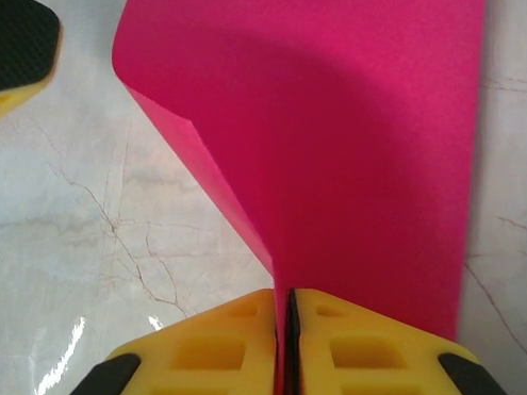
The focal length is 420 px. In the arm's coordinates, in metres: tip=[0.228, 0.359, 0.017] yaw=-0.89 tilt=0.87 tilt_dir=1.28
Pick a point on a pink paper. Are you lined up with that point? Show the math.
Pink paper: pixel (298, 52)
Going straight down, the gripper lands at: (305, 306)
Gap right in the picture ≈ 0.004 m
Gap up in the picture ≈ 0.061 m
Picture right, in the arm's axes = (cos(yaw), sin(yaw)) = (cos(-0.89), sin(-0.89)) = (0.629, -0.777)
Picture up, in the arm's axes = (-sin(yaw), cos(yaw)) = (0.777, 0.629)
Move = gap right × picture right + gap up × picture up = 0.004 × (0.629, -0.777) + 0.061 × (0.777, 0.629) = (0.050, 0.035) m
Target = tip + move = (0.228, 0.359) + (0.050, 0.035) = (0.278, 0.394) m
Distance to move = √(0.050² + 0.035²) = 0.061 m
Lined up (within 0.02 m)? 0.061 ≥ 0.02, so no
